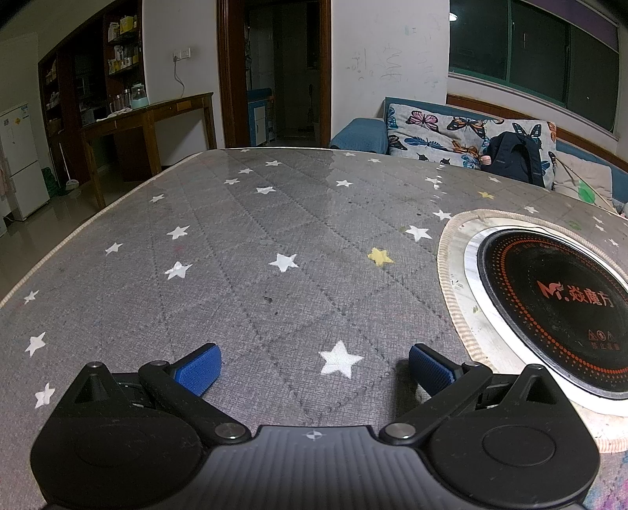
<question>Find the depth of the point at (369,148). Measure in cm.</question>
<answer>108 centimetres.</answer>
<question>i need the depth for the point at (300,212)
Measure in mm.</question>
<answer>281 millimetres.</answer>
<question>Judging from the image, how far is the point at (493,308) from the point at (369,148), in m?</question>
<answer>1.05 metres.</answer>
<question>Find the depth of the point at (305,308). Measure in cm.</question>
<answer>18 centimetres.</answer>
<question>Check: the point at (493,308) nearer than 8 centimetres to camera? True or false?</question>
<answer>False.</answer>
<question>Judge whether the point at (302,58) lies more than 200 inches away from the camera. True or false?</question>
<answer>False.</answer>
